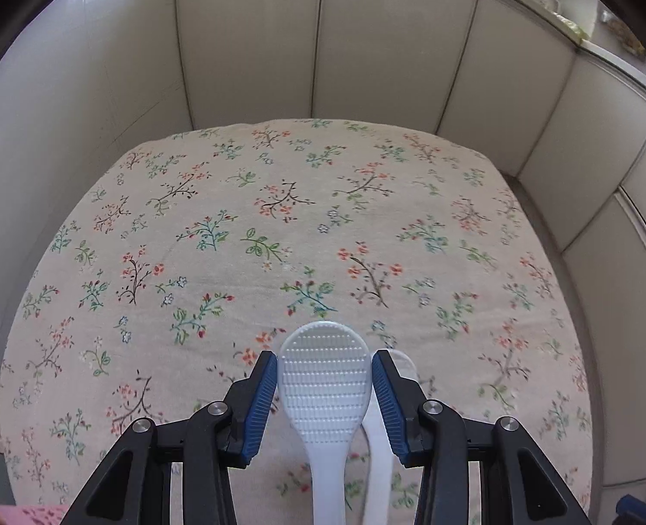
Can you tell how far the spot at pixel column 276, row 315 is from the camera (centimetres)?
18.4 centimetres from the camera.
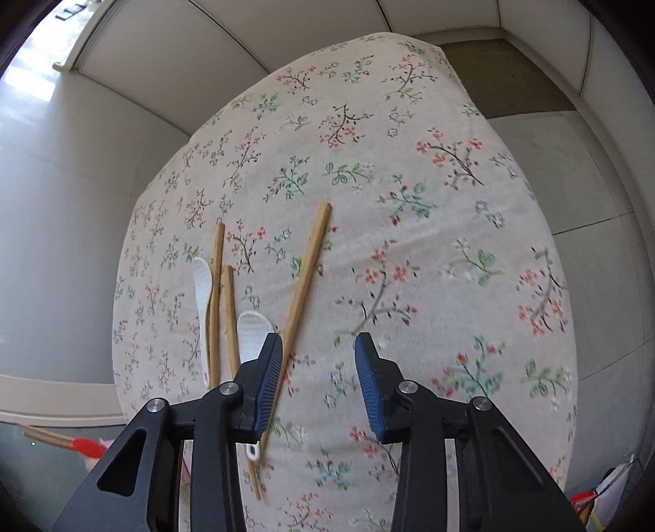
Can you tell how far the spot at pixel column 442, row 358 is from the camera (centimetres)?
13.7 centimetres from the camera.
